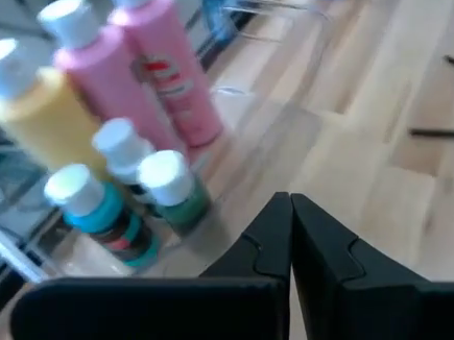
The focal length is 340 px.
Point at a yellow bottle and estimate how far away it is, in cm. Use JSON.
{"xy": [34, 110], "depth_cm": 20.0}
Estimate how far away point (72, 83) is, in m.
0.226
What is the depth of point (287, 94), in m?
0.372
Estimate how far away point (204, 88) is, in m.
0.316
